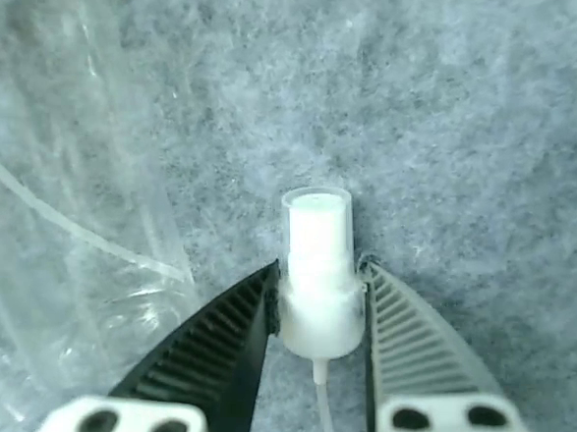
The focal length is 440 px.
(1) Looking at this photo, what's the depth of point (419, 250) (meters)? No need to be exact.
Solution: Roughly 0.12m from the viewpoint.
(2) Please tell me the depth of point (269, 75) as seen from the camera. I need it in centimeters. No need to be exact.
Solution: I'd say 11cm.
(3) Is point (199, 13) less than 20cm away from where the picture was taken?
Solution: Yes
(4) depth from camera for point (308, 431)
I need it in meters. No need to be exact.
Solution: About 0.15m.
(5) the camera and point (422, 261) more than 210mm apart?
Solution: No
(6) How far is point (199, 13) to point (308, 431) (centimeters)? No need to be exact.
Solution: approx 14cm
